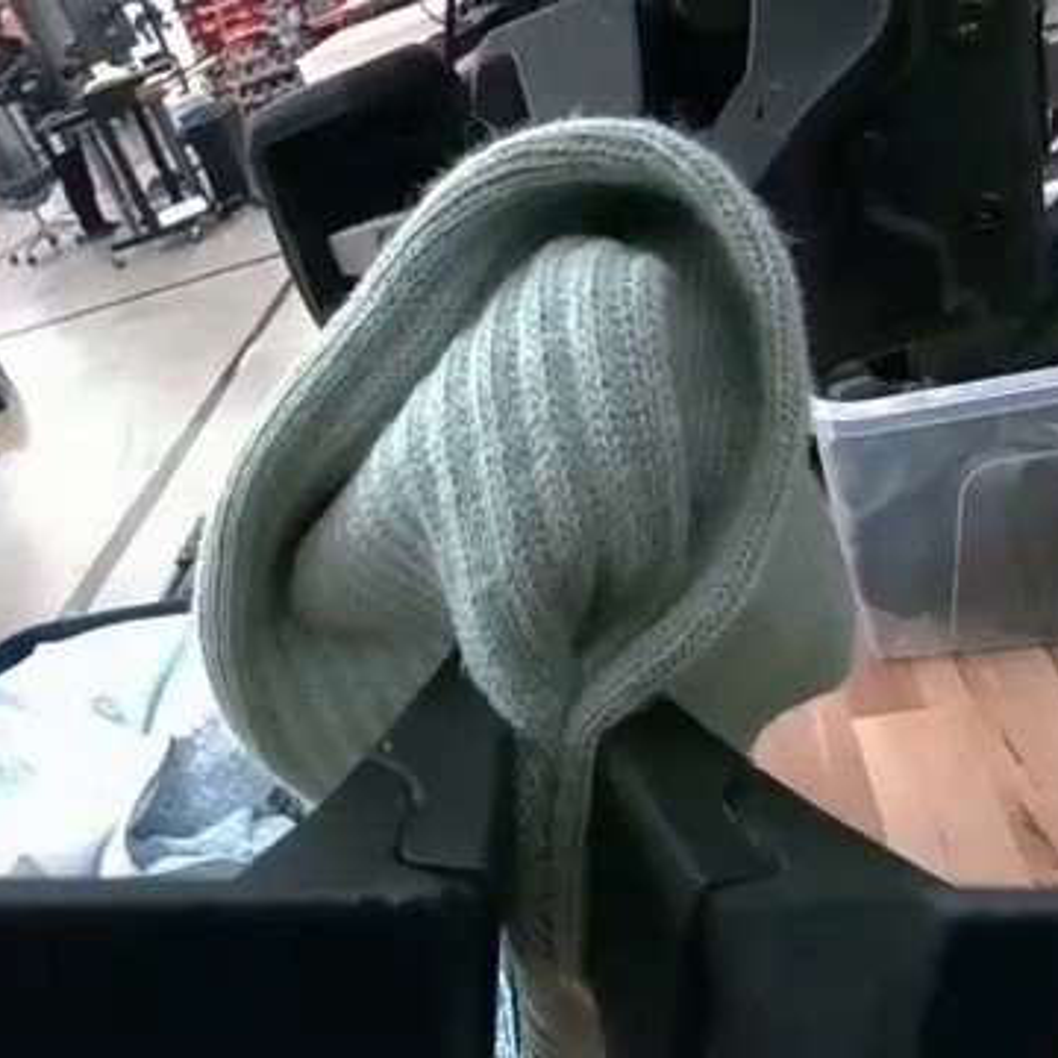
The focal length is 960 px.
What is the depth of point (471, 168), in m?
0.087
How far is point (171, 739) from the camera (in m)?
0.304
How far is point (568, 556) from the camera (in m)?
0.084
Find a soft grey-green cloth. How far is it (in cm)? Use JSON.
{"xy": [521, 495], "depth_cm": 8.4}
